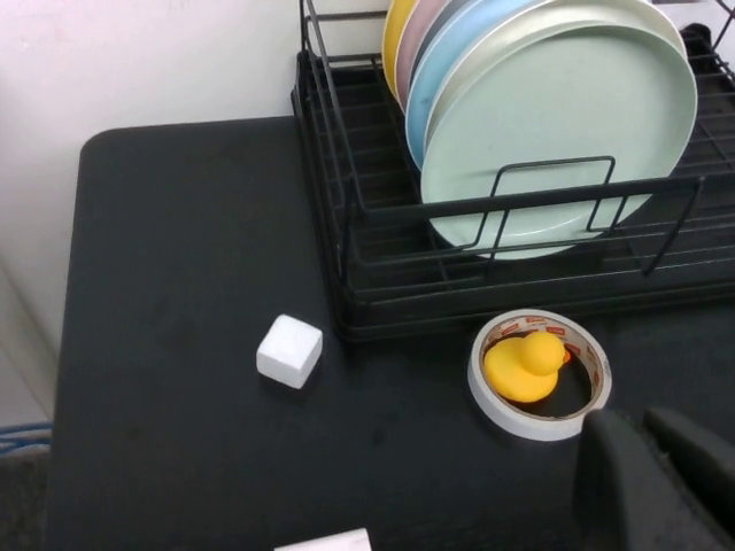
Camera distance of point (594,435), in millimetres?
Estimated at 105 millimetres.
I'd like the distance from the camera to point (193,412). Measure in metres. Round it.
0.48 metres, roughly.
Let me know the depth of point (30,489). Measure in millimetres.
The depth is 1290 millimetres.
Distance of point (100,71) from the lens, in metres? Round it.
0.67 metres or so.
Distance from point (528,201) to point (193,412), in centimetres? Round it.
Around 26 centimetres, point to point.
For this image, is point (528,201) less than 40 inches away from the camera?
Yes
